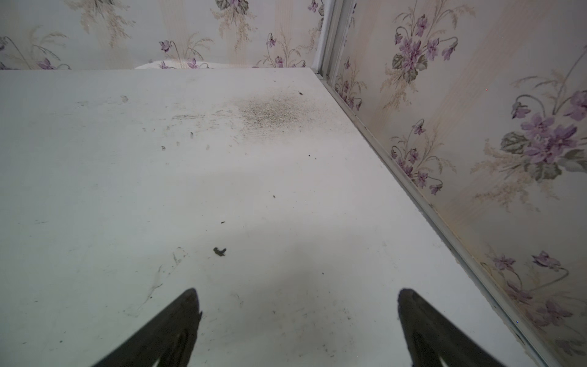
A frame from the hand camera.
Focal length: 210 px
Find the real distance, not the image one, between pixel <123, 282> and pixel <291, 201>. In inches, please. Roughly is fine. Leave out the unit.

7

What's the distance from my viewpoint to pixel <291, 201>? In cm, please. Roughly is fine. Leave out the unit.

24

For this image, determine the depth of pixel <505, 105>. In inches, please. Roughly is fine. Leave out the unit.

9

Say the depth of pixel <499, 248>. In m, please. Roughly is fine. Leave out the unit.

0.26

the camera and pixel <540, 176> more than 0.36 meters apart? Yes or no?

no

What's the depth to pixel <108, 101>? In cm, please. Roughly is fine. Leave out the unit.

31

